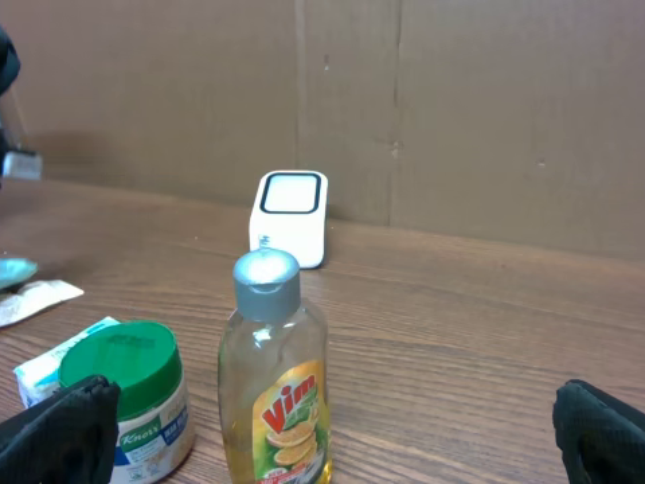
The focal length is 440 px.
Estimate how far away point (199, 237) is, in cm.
61.3
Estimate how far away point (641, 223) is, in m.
0.539
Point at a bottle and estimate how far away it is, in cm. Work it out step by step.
Pixel: (274, 409)
Opposite edges: (220, 368), (326, 365)
Apparent size = sqrt((326 - 220)**2 + (368 - 365)**2) = 106 px
Real size ~ 5.3 cm
Depth = focal length * real size / apparent size = 440 * 5.3 / 106 = 22.0 cm
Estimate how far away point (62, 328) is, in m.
0.419
